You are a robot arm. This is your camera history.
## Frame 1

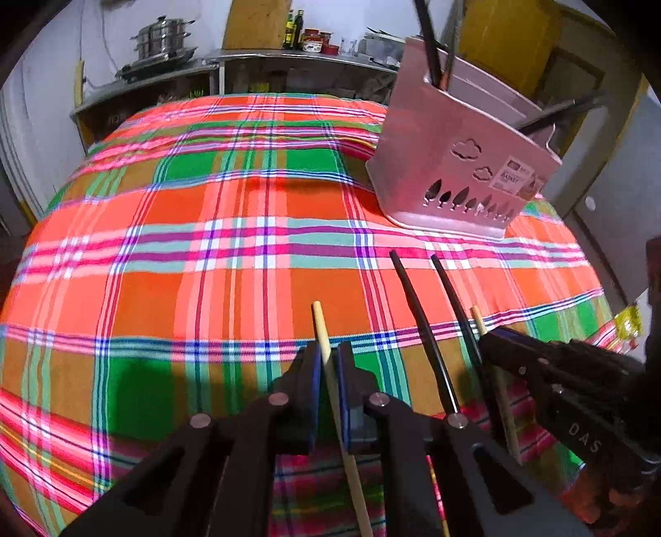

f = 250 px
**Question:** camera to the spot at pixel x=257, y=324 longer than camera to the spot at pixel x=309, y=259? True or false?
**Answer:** False.

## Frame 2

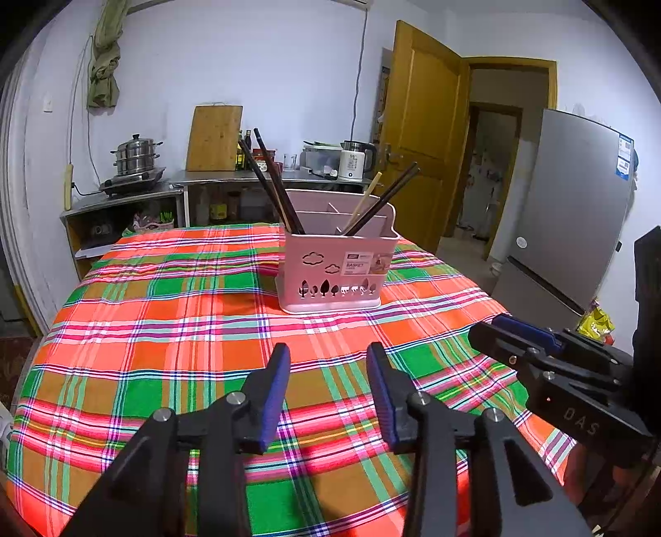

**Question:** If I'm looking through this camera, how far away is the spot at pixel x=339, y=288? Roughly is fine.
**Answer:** ~0.33 m.

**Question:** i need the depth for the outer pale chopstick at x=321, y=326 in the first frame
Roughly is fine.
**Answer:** ~0.13 m.

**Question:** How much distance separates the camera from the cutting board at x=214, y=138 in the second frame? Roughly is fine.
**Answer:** ~1.26 m.

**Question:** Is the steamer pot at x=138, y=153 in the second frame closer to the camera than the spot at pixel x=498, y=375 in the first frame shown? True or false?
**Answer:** False.

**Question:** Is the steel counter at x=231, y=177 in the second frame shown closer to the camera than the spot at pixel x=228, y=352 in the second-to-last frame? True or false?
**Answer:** False.

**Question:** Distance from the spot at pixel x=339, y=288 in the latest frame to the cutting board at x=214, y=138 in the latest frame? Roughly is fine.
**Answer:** ~1.47 m.

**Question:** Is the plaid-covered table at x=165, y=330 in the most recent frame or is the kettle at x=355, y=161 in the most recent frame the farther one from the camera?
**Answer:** The kettle.

